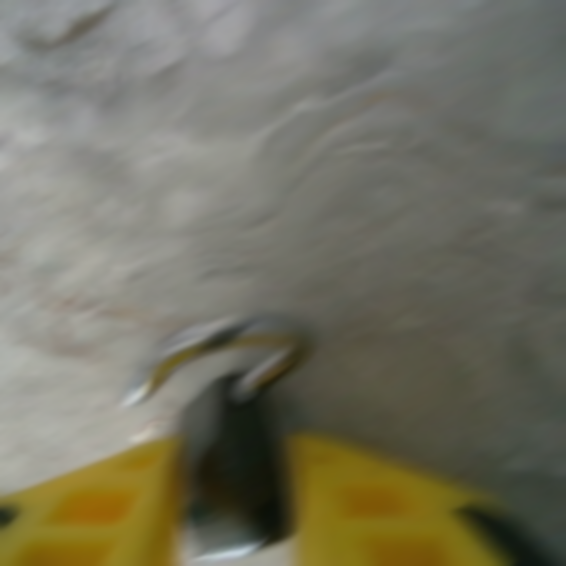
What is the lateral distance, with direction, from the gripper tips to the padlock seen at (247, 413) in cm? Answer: right by 0.2 cm
